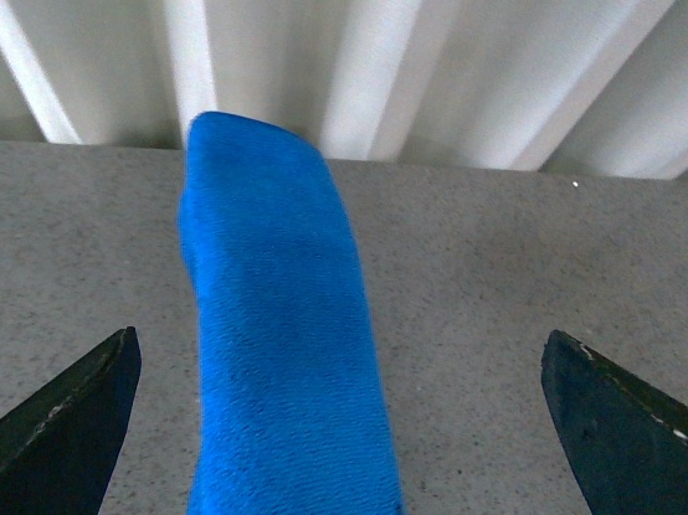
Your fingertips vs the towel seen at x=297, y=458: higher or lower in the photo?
higher
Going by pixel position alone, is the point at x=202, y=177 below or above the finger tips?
above
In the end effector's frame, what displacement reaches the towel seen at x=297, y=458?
0.6 cm to the left / 12.6 cm down / 6.9 cm forward
